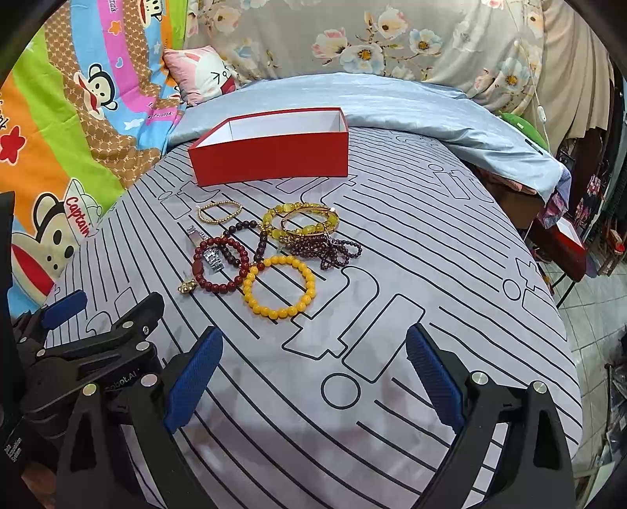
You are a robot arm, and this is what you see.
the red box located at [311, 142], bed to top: 65 mm
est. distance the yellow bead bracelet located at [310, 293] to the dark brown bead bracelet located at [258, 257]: 65 mm
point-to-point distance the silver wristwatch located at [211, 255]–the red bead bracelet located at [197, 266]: 20 mm
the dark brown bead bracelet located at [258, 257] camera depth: 222 mm
